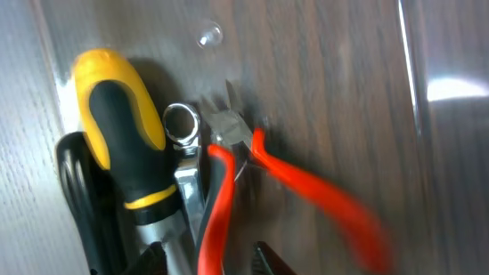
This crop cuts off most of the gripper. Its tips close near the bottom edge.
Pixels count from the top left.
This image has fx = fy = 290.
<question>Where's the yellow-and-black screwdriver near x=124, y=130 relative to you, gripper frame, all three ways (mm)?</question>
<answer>Left: 33mm / up: 34mm / forward: 36mm</answer>
